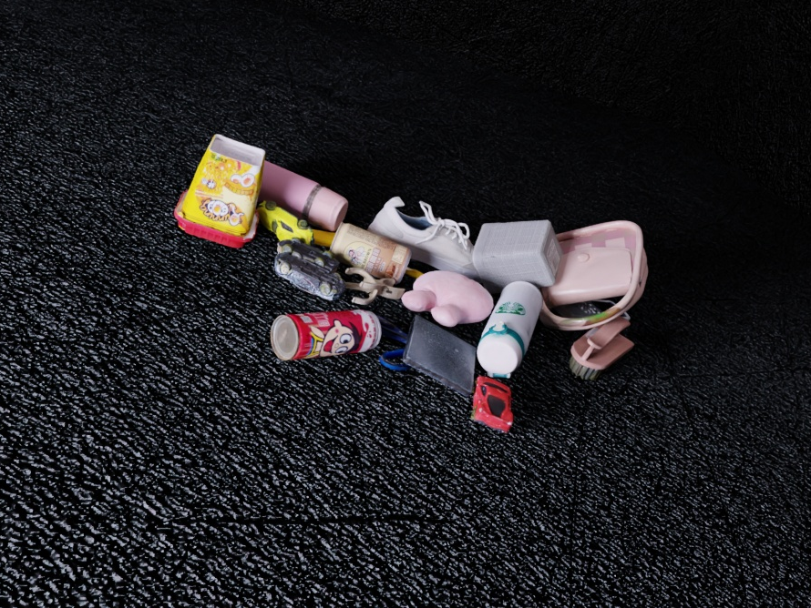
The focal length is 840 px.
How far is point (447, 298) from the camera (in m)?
1.19
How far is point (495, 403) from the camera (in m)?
1.02
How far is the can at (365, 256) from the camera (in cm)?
125.4
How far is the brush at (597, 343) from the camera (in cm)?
125.0
